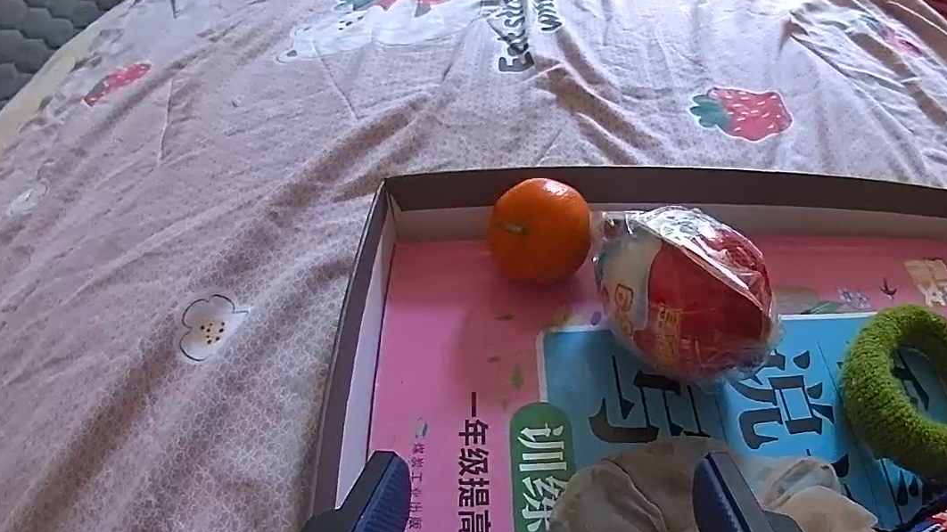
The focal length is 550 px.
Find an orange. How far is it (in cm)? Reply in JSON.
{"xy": [538, 236], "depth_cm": 19.8}
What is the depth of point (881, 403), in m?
0.159
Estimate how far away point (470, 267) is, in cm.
21.7
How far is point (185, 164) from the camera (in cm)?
25.4
